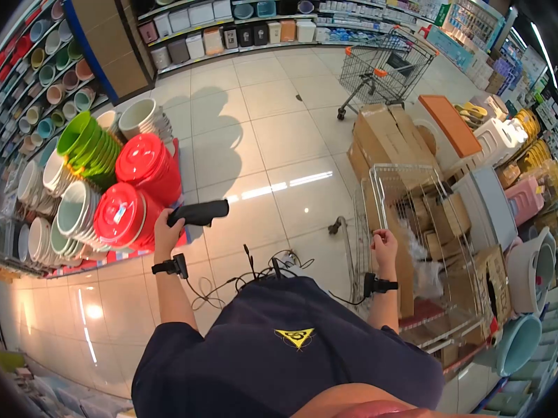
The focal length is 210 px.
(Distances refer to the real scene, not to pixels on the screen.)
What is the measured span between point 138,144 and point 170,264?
90.6cm

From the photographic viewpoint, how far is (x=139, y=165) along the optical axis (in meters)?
1.021

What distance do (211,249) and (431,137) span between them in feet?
6.050

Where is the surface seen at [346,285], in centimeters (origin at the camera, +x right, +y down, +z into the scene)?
(44.2, 50.8, 129.7)

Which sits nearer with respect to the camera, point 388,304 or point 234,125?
point 388,304

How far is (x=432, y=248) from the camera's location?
1.128 meters

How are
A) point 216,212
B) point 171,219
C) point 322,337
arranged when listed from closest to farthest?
1. point 322,337
2. point 171,219
3. point 216,212

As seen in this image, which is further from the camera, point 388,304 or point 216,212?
point 216,212

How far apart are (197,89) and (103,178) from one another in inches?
66.93

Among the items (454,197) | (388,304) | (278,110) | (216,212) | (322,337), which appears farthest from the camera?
(278,110)

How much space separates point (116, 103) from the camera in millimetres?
2020

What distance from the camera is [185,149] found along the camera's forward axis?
178.0 centimetres

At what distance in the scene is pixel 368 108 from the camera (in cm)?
134.4

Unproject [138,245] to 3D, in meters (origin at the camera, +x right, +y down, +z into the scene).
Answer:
(-0.749, 0.203, 0.956)

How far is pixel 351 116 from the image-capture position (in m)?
1.893

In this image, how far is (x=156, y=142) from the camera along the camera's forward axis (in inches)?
40.91

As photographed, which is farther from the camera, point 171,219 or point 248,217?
point 248,217

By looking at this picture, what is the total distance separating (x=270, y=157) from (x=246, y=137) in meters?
0.294

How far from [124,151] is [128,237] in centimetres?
52.1

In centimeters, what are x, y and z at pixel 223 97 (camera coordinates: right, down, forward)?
(-60.4, -120.1, 203.8)

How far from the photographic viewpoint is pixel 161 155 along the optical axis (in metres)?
1.057

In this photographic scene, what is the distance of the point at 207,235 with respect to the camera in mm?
1523

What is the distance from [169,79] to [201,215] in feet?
9.021
